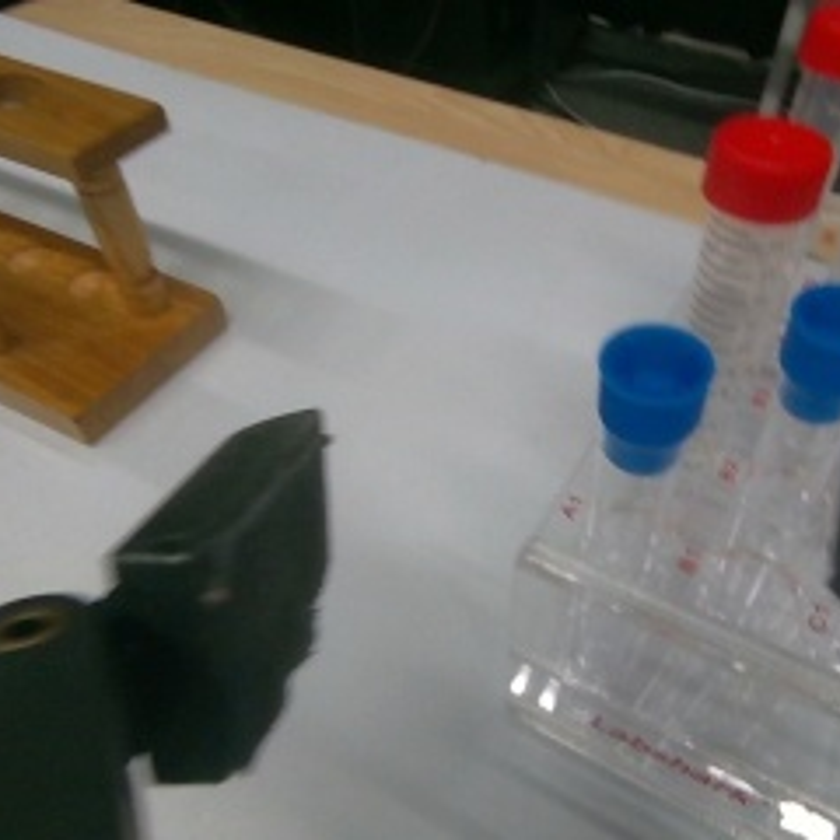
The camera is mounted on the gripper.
Width-wise, the blue cap located at x=652, y=355 comes in at 14 mm.
The wooden test tube rack lies at roughly 261 mm from the camera.
The physical length of the blue cap located at x=652, y=355 comes to roughly 22 mm.
